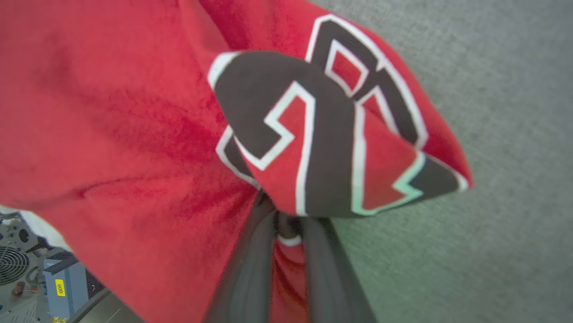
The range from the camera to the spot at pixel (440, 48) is 8 cm.
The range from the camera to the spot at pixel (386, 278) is 10 cm.
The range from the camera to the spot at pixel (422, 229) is 9 cm.
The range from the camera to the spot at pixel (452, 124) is 8 cm.
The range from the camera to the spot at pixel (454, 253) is 9 cm.
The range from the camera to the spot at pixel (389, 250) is 9 cm.
